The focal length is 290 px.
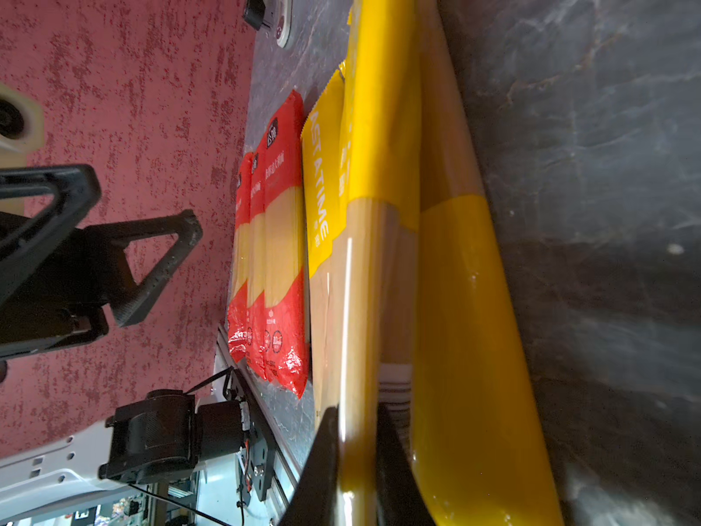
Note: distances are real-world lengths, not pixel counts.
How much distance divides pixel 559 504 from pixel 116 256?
0.260m

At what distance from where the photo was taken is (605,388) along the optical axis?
0.103 metres

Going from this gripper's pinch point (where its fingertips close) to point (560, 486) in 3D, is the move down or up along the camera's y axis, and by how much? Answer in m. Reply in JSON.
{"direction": "down", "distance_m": 0.030}

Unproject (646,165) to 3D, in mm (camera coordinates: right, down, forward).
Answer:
(98, -30, 97)

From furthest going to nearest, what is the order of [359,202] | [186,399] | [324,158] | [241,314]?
[241,314]
[186,399]
[324,158]
[359,202]

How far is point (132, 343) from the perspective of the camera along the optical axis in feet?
1.983

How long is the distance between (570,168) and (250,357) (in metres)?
0.355

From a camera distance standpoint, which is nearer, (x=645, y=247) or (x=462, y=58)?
(x=645, y=247)

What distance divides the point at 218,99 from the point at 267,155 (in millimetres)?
393

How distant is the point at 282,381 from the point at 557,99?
11.20 inches

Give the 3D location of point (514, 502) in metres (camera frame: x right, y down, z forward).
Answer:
(0.058, 0.079, 0.107)

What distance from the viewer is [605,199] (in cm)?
10.5

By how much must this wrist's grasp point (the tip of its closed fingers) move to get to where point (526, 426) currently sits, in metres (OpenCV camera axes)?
(0.067, 0.009, 0.016)

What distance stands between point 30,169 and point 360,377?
0.144 metres

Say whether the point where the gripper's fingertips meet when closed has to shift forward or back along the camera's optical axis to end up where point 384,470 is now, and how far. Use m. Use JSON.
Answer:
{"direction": "back", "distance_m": 0.026}

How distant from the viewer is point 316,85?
1.062 ft

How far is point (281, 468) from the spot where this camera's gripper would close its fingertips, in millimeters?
289

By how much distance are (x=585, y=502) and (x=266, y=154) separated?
370 mm

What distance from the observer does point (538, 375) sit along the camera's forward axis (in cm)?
12.1

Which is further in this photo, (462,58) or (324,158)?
(324,158)

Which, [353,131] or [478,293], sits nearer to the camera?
[353,131]

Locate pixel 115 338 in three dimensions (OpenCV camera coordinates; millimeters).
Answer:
(-464, 138, 588)

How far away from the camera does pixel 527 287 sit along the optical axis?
0.126m

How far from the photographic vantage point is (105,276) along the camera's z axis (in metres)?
0.191

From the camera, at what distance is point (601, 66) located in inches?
4.25

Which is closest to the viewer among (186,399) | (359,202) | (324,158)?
(359,202)

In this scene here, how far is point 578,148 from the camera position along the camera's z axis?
113 millimetres
